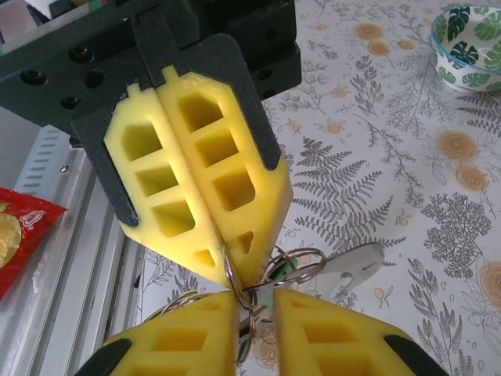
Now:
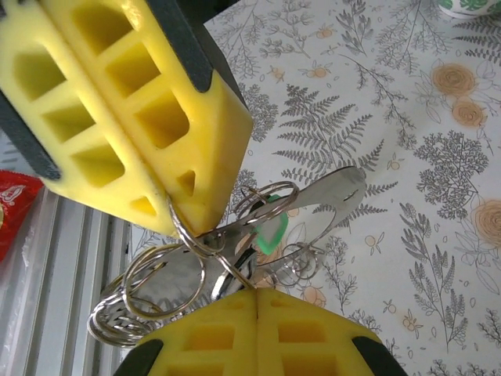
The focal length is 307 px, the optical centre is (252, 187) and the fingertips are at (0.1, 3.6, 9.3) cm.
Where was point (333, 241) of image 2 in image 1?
[343, 291]
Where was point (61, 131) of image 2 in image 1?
[147, 187]
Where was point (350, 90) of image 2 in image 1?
[361, 147]
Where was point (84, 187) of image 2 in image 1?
[156, 235]
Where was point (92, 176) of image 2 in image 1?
[165, 227]
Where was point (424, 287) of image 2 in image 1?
[432, 346]
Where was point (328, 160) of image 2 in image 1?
[340, 211]
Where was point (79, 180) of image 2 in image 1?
[153, 229]
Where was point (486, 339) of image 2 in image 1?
out of view
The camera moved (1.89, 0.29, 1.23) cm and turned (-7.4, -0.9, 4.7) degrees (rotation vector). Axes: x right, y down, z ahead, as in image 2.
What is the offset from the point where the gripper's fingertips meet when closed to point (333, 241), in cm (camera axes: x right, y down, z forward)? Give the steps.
Match in image 1: (343, 291)
Lens distortion: small
With the camera's turn undone = (343, 291) rotated by (7.4, 0.9, -4.7) degrees = (352, 241)
Parallax in x = 352 - 333 = 19 px
Pixels from centre = 352 - 252 = 100 px
Depth = (focal length * move right - pixels from centre * move ahead) / parallax = (307 * 1.89 - 100 * 1.23) / 19 = (580.23 - 123) / 19 = 457.23 / 19 = 24.1 cm
Right of the camera = (x - centre x) * depth / focal length = (333 - 252) * 24.1 / 307 = 6.4 cm
Down from the camera = (y - centre y) * depth / focal length = (241 - 187) * 24.1 / 307 = 4.2 cm
From the fingertips = (right, down, depth) - fingertips = (6.4, 4.2, 24.1) - (0.1, 3.6, 9.3) = (6.3, 0.6, 14.8) cm
Would the fingertips close on that exact spot? no
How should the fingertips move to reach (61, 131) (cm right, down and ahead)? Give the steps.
Match in image 1: (147, 187)
Lens distortion: small
With the camera's turn undone = (147, 187) rotated by (7.4, 0.9, -4.7) degrees = (150, 156)
Parallax in x = 150 - 61 = 89 px
Pixels from centre = 150 - 252 = -102 px
Depth = (focal length * move right - pixels from centre * move ahead) / parallax = (307 * 1.89 - (-102) * 1.23) / 89 = (580.23 - (-125.46)) / 89 = 705.69 / 89 = 7.9 cm
Right of the camera = (x - centre x) * depth / focal length = (61 - 252) * 7.9 / 307 = -4.9 cm
Down from the camera = (y - centre y) * depth / focal length = (131 - 187) * 7.9 / 307 = -1.4 cm
From the fingertips = (right, down, depth) - fingertips = (-4.9, -1.4, 7.9) - (0.1, 3.6, 9.3) = (-5.0, -5.0, -1.4) cm
Would the fingertips close on that exact spot? no
